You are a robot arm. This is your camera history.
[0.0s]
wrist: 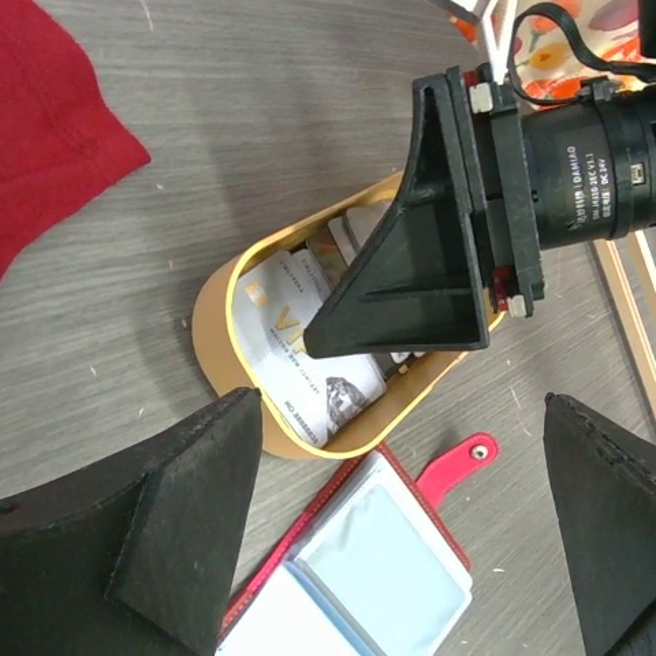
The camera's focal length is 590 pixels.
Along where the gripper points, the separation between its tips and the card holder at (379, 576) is 1 cm.
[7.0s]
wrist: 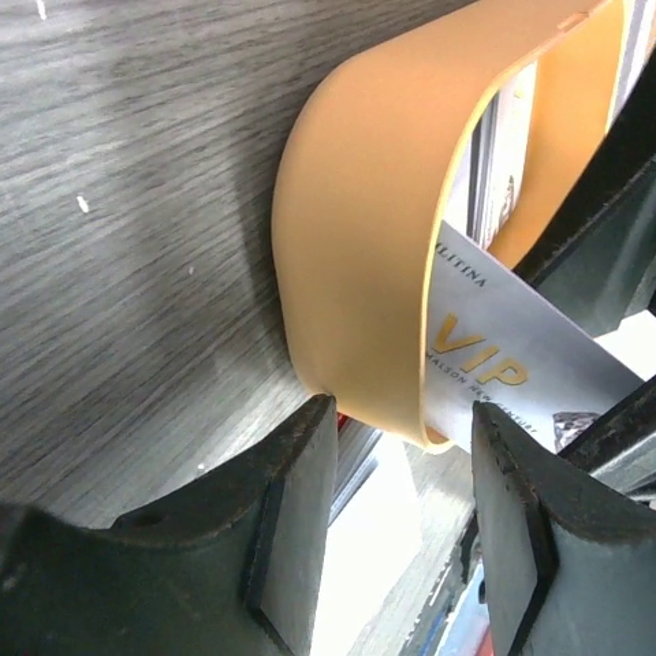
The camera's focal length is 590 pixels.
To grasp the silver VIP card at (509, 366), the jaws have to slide right.
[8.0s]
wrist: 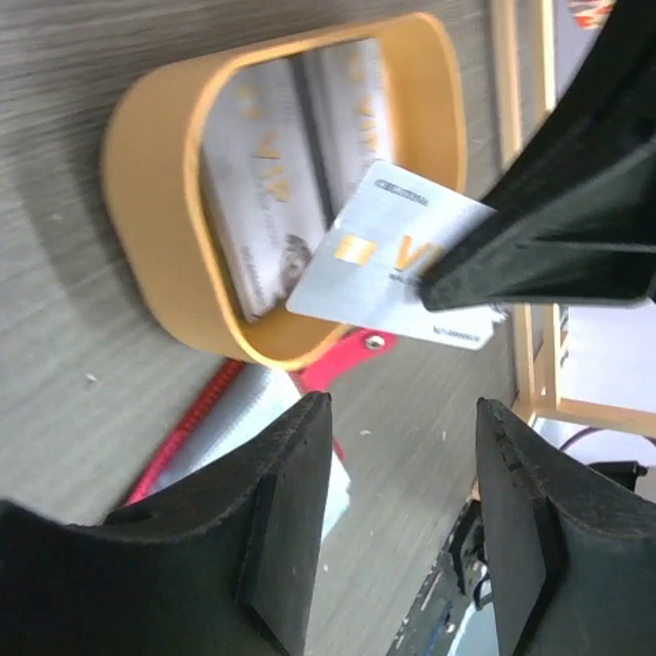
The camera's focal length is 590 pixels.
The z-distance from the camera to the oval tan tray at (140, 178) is 16 cm.
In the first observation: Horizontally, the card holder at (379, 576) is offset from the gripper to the left.
